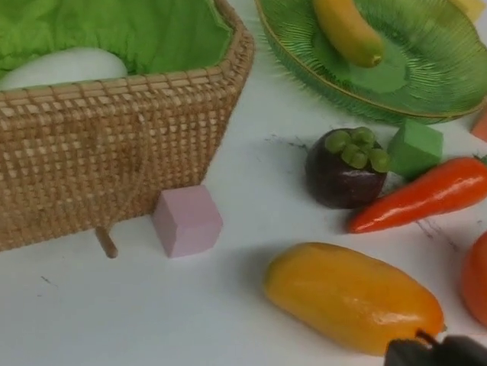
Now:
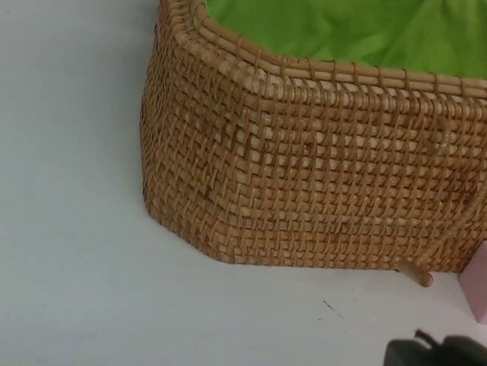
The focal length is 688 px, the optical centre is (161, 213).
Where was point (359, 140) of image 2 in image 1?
[29, 152]
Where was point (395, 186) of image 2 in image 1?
[74, 175]
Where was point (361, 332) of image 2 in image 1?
[72, 297]
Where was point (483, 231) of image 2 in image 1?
[160, 183]
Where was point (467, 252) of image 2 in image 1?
[152, 200]
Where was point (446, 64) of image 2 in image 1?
[116, 12]
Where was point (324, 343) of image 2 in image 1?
[41, 318]
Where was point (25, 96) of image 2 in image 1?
out of view
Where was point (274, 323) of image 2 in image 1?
out of view
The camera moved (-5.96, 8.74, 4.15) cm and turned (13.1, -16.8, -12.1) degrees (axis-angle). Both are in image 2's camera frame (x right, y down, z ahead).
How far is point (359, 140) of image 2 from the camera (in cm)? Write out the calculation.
Match in image 1: (29, 152)
Lens distortion: small
Corrected for the turn = (29, 152) rotated by (-13.1, 16.8, 12.1) degrees = (231, 305)
Disparity in y = 305 - 140 = 165 px
Pixels from centre = 305 - 213 = 92 px
Depth = (focal length × move down - pixels from centre × move ahead) / disparity = (688 × 8.74 - 92 × 4.15) / 165 = (6013.12 - 381.8) / 165 = 5631.32 / 165 = 34.1 cm
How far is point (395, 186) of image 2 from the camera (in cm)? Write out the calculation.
Match in image 1: (74, 175)
Lens distortion: small
Corrected for the turn = (74, 175) rotated by (-13.1, 16.8, 12.1) degrees = (270, 338)
Disparity in y = 338 - 186 = 152 px
Pixels from centre = 338 - 213 = 125 px
Depth = (focal length × move down - pixels from centre × move ahead) / disparity = (688 × 8.74 - 125 × 4.15) / 152 = (6013.12 - 518.75) / 152 = 5494.37 / 152 = 36.1 cm
